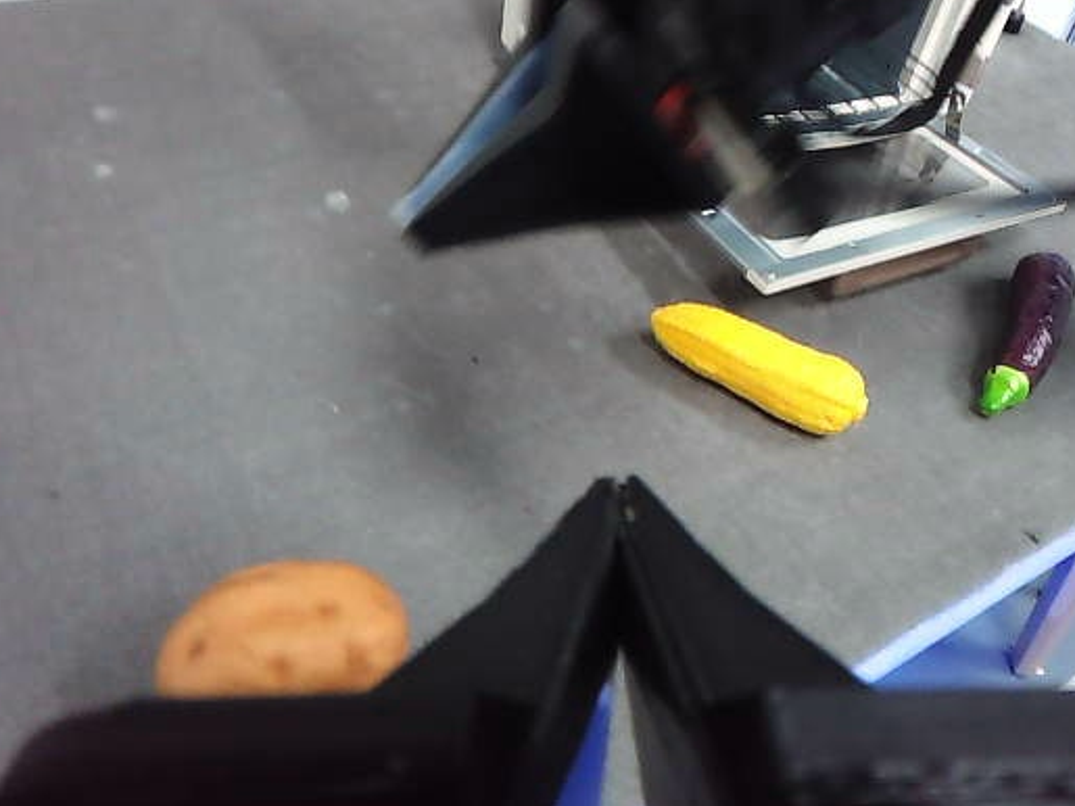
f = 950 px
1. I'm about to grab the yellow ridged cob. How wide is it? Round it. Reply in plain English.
The real width of the yellow ridged cob is roughly 4 centimeters.
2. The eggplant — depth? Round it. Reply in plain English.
The eggplant is at a depth of 65 centimeters.
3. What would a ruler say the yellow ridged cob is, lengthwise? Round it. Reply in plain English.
Judging from the image, the yellow ridged cob is about 13 centimeters long.
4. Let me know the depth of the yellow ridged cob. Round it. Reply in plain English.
The range from the camera to the yellow ridged cob is 53 centimeters.
